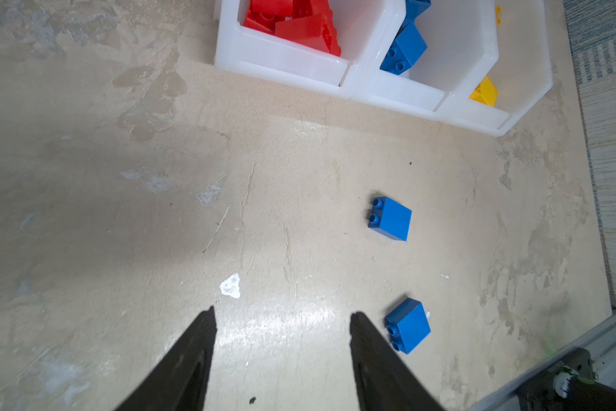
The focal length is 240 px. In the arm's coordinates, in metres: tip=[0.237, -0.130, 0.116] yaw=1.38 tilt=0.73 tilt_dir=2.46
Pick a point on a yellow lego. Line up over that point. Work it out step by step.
Yellow lego: pixel (485, 93)
Spot straight below the gripper: (229, 280)
Error right in the image ≈ 0.299 m
Error up in the image ≈ 0.190 m
Image right, in the arm's axes = (cos(yaw), sin(yaw)) = (cos(1.38), sin(1.38)) = (0.190, 0.982)
Image up, in the arm's axes = (-sin(yaw), cos(yaw)) = (-0.982, 0.190)
Move = error right * image right + error up * image up = 0.299 * (0.190, 0.982) + 0.190 * (-0.982, 0.190) = (-0.130, 0.330) m
Goal = tip + move = (0.237, -0.130) + (-0.130, 0.330) = (0.107, 0.200) m
Length of the move = sqrt((-0.130)^2 + 0.330^2) = 0.355 m
Lined up before moving (within 0.02 m)? 0.355 >= 0.02, so no
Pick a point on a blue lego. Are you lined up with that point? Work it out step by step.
Blue lego: pixel (407, 320)
Spot straight below the gripper: (229, 280)
Error right in the image ≈ 0.172 m
Error up in the image ≈ -0.046 m
Image right, in the arm's axes = (cos(yaw), sin(yaw)) = (cos(1.38), sin(1.38)) = (0.190, 0.982)
Image up, in the arm's axes = (-sin(yaw), cos(yaw)) = (-0.982, 0.190)
Move = error right * image right + error up * image up = 0.172 * (0.190, 0.982) + (-0.046) * (-0.982, 0.190) = (0.078, 0.160) m
Goal = tip + move = (0.237, -0.130) + (0.078, 0.160) = (0.315, 0.030) m
Length of the move = sqrt(0.078^2 + 0.160^2) = 0.178 m
Lined up (within 0.02 m)? 0.178 >= 0.02, so no
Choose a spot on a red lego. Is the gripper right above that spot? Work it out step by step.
Red lego: pixel (311, 4)
Spot straight below the gripper: (229, 280)
Error right in the image ≈ 0.054 m
Error up in the image ≈ 0.213 m
Image right, in the arm's axes = (cos(yaw), sin(yaw)) = (cos(1.38), sin(1.38)) = (0.190, 0.982)
Image up, in the arm's axes = (-sin(yaw), cos(yaw)) = (-0.982, 0.190)
Move = error right * image right + error up * image up = 0.054 * (0.190, 0.982) + 0.213 * (-0.982, 0.190) = (-0.199, 0.093) m
Goal = tip + move = (0.237, -0.130) + (-0.199, 0.093) = (0.038, -0.037) m
Length of the move = sqrt((-0.199)^2 + 0.093^2) = 0.220 m
Lined up (within 0.02 m)? 0.220 >= 0.02, so no
